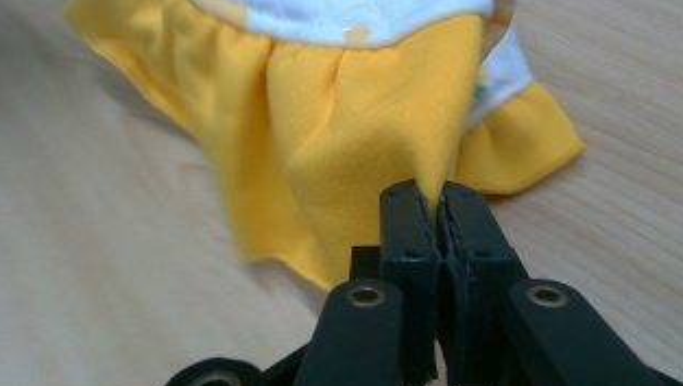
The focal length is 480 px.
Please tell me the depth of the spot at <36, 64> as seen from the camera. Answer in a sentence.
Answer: In camera coordinates, the spot at <36, 64> has a depth of 29.0 centimeters.
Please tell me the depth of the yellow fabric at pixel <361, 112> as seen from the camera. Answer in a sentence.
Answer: In camera coordinates, the yellow fabric at pixel <361, 112> has a depth of 12.0 centimeters.
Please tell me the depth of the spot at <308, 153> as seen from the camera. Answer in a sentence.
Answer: In camera coordinates, the spot at <308, 153> has a depth of 12.6 centimeters.
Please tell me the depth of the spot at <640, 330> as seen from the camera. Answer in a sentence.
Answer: In camera coordinates, the spot at <640, 330> has a depth of 13.3 centimeters.
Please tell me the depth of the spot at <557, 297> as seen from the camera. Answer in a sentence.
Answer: In camera coordinates, the spot at <557, 297> has a depth of 6.8 centimeters.
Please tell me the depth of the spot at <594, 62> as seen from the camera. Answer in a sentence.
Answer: In camera coordinates, the spot at <594, 62> has a depth of 19.3 centimeters.
